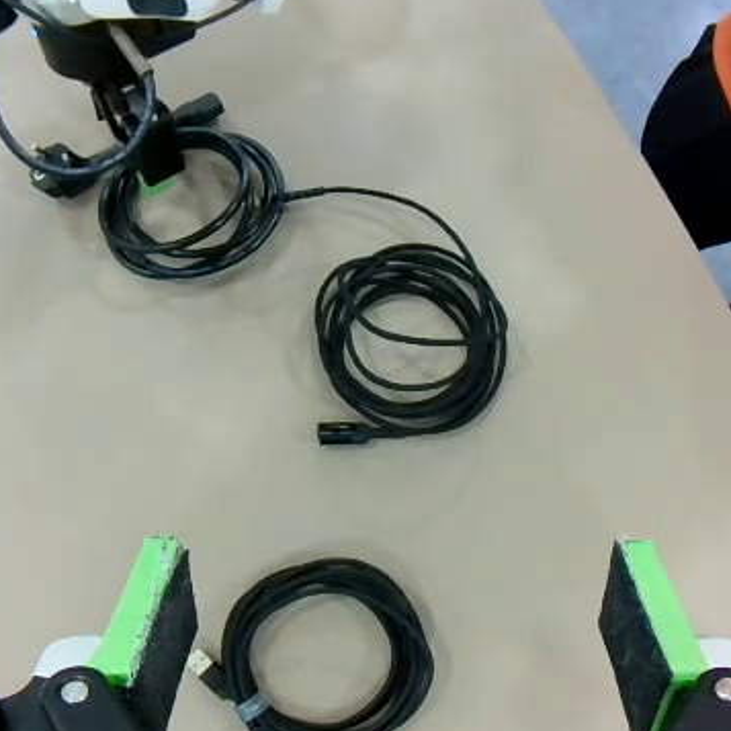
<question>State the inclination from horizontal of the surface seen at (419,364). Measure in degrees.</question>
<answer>About 0 degrees</answer>
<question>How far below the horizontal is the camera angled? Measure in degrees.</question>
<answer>About 72 degrees</answer>
